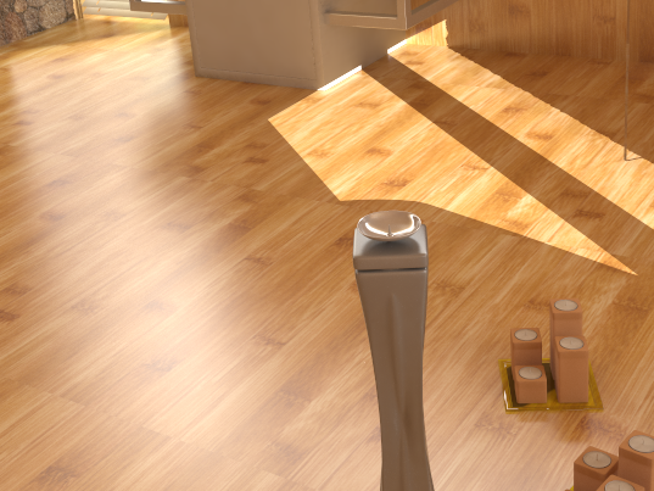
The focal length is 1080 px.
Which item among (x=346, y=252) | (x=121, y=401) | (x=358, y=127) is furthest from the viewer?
(x=358, y=127)

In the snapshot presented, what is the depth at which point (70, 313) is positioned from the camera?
203cm

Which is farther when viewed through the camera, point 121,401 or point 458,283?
point 458,283

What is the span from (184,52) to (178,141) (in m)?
0.87

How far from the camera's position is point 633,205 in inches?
88.9

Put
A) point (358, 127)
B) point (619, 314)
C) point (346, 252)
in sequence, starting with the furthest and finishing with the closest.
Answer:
point (358, 127) → point (346, 252) → point (619, 314)

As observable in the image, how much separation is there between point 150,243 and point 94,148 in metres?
0.66

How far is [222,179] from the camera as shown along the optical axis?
2.56 m

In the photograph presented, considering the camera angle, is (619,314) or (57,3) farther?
(57,3)

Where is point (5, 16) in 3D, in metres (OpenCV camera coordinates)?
(-1.18, -0.84, 3.87)

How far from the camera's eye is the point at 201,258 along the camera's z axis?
2.19 m

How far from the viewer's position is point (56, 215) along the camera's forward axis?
8.05 ft

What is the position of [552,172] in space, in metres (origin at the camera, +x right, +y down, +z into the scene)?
(0.50, -0.16, 2.44)

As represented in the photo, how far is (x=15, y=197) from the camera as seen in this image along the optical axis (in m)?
2.57

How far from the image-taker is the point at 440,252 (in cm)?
213

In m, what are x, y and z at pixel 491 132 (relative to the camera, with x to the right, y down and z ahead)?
(0.41, -0.28, 2.70)

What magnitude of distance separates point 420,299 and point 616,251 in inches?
40.6

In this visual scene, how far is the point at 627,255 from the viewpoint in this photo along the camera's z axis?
2.07 metres

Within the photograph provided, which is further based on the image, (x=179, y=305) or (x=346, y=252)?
(x=346, y=252)

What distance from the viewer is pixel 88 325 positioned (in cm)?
198

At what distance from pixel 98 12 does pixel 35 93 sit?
91 centimetres

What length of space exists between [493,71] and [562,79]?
211 millimetres

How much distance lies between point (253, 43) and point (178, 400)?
5.44 ft
